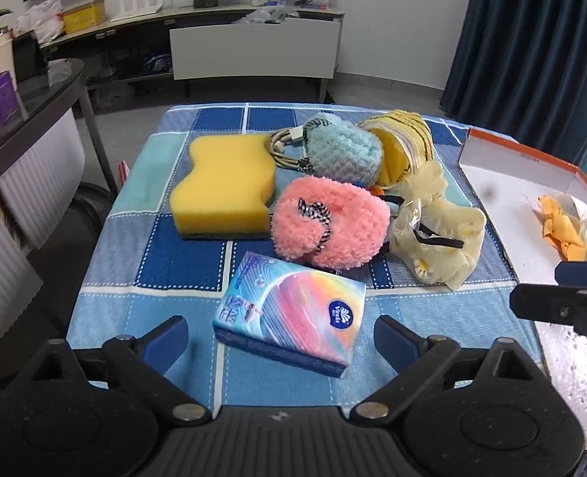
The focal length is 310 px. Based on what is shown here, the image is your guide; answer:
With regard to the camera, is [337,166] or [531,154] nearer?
[337,166]

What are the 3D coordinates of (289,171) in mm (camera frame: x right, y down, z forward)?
(-3, -56, 257)

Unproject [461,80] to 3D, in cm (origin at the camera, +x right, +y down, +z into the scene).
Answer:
(79.6, -74.8, 117.9)

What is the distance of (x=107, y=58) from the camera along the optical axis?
0.93 metres

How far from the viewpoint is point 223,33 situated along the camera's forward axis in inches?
33.13

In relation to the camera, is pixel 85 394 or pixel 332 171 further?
pixel 332 171

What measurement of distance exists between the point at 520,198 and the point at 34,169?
0.62 meters

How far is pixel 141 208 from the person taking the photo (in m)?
0.22

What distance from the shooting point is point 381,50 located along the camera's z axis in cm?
129.0

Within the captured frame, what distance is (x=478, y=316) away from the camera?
179mm

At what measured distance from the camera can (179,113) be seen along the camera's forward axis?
0.34m

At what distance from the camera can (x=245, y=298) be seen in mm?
142

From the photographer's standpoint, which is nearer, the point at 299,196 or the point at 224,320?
the point at 224,320

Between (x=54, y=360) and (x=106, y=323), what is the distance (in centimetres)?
9.4

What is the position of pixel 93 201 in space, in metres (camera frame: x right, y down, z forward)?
(-0.547, -0.106, 0.726)

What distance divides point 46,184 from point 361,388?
0.47 metres

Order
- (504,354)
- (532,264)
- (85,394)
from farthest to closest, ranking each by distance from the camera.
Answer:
(532,264), (504,354), (85,394)

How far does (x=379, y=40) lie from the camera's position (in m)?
1.25

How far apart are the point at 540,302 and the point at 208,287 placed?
0.18 meters

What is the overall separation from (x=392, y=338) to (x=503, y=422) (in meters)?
0.07

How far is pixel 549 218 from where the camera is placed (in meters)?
0.24

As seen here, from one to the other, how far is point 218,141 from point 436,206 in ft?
0.58

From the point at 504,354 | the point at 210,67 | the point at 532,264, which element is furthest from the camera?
the point at 210,67
